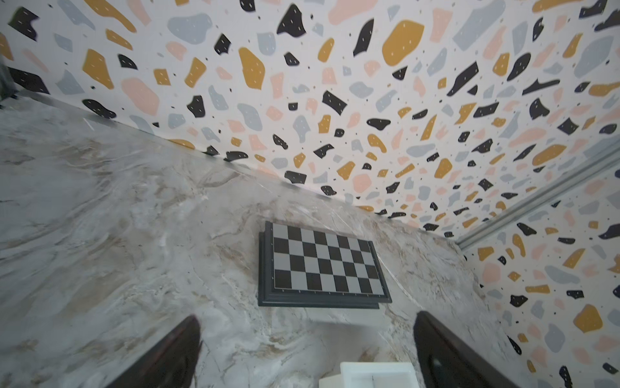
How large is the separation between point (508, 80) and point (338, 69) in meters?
0.32

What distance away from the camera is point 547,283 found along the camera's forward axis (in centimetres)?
58.9

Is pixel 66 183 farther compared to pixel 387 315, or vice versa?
pixel 387 315

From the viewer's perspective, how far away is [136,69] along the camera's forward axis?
1.187 feet

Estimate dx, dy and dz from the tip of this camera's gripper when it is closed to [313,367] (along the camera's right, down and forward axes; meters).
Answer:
(0.011, 0.171, 0.224)

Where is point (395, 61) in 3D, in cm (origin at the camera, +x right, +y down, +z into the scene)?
(15.4, -23.0, 37.5)

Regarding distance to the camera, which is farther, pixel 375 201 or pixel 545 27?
pixel 375 201

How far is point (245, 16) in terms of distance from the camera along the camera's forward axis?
0.32 metres

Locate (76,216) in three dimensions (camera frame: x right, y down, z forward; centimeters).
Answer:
(-30.7, 1.4, 29.0)

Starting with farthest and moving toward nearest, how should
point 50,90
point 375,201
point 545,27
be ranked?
1. point 375,201
2. point 50,90
3. point 545,27

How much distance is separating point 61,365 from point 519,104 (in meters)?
0.79

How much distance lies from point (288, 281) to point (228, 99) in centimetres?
32.5

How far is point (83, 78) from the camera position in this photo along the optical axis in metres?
0.37

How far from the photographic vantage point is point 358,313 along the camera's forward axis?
0.41 meters

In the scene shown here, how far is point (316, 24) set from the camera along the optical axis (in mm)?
331

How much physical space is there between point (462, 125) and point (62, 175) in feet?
2.35

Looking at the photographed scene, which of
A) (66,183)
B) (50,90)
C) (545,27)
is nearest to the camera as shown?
(66,183)

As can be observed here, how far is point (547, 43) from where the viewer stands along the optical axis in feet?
1.20

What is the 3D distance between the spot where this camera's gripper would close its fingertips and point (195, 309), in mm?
260

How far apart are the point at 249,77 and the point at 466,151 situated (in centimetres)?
51.0

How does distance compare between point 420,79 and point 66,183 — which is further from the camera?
point 420,79

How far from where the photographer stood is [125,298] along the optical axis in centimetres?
26.6

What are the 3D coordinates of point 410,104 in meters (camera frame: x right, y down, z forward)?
(0.207, -0.185, 0.431)

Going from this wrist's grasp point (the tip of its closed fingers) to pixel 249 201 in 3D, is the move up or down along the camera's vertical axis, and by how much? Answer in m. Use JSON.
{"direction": "up", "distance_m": 0.056}

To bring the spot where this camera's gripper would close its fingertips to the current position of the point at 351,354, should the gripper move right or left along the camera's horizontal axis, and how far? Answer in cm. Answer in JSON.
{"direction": "right", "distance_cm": 7.6}

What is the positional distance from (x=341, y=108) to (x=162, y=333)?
43.8 cm

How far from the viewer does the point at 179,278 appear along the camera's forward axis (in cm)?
30.4
